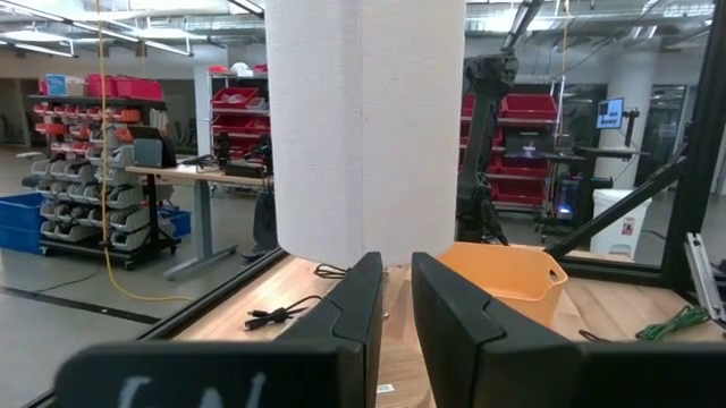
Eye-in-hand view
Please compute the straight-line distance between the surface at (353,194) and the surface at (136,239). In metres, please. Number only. 3.3
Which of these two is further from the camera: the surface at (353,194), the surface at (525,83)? surface at (525,83)
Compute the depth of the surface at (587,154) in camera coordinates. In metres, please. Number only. 3.8
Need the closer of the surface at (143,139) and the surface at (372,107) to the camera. surface at (372,107)
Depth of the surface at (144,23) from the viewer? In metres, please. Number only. 4.9
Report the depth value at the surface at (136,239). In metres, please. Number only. 3.0
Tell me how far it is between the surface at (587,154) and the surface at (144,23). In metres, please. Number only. 5.8
